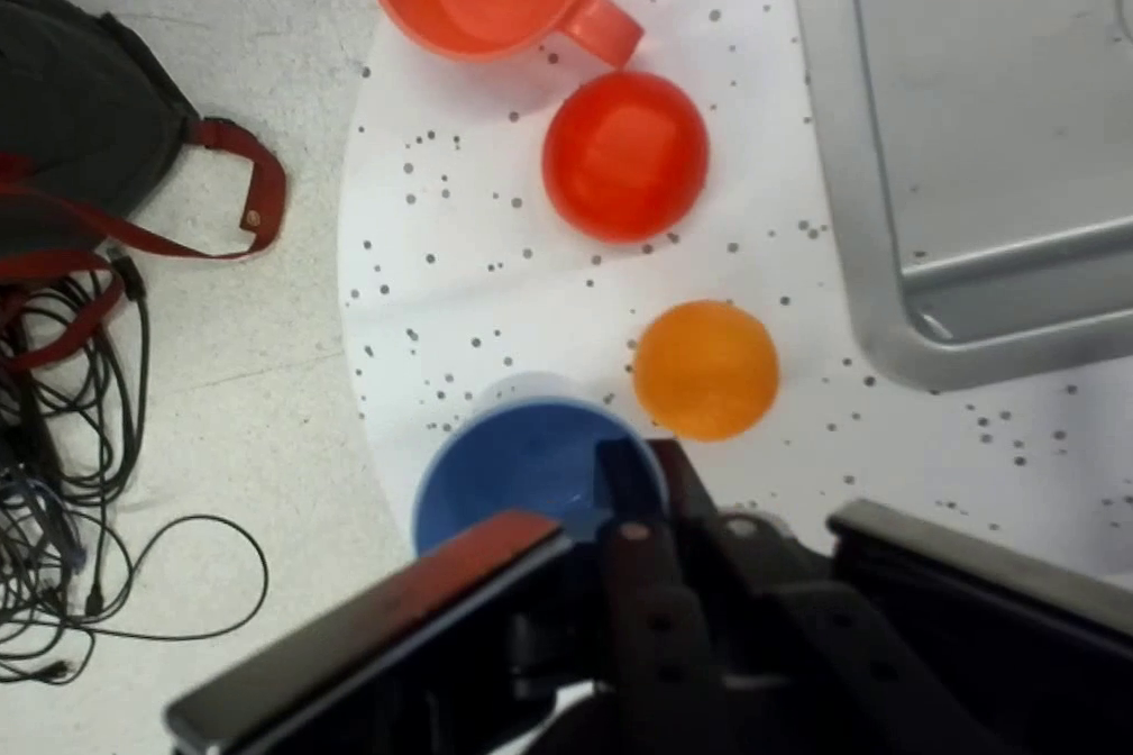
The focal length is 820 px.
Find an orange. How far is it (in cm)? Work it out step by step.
Position in the image: (707, 369)
Opposite edges: (633, 370), (778, 370)
Apparent span = 778 − 633 = 145 px
True span ≈ 4.0 cm
Distance from the camera = focal length × true span ÷ apparent span = 820 × 4.0 ÷ 145 = 22.6 cm
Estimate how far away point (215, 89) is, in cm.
82.1
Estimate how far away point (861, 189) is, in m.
0.233
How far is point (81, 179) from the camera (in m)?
0.726
